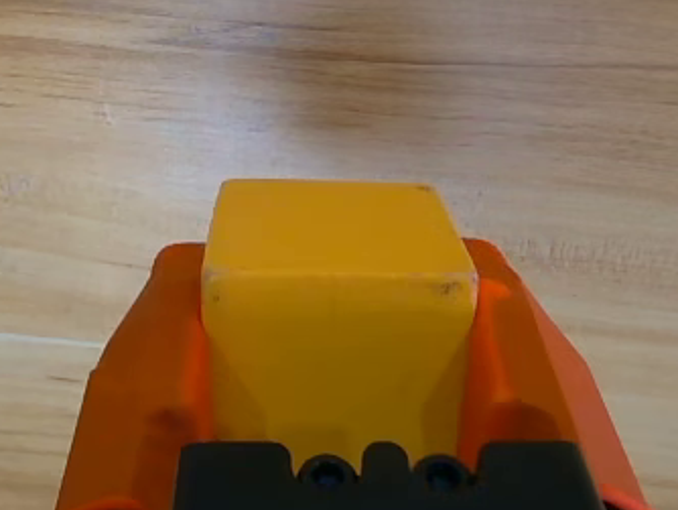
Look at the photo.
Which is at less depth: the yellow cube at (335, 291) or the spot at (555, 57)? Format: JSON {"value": "yellow cube at (335, 291)"}
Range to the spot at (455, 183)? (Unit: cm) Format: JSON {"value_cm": 22.6}
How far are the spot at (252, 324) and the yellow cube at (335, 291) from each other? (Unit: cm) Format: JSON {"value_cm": 1.3}
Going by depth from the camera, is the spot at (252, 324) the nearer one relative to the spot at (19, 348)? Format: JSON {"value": true}
